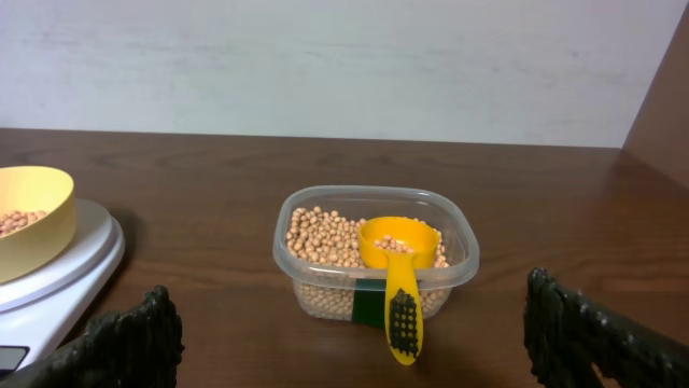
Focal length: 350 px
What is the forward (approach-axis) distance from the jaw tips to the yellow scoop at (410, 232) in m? 0.199 m
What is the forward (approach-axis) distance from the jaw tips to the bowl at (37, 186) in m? 0.213 m
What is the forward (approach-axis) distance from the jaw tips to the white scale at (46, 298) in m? 0.136 m
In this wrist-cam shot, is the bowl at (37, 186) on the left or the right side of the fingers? Left
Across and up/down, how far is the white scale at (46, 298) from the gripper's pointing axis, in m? Left 0.229 m, down 0.114 m
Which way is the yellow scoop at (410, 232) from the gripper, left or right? Right
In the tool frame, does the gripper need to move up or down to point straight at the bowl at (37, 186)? Down
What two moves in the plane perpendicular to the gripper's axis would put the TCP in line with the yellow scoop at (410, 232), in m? Right 0.061 m, down 0.091 m
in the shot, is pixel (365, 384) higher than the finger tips No
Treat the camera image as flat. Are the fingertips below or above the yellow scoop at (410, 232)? Below
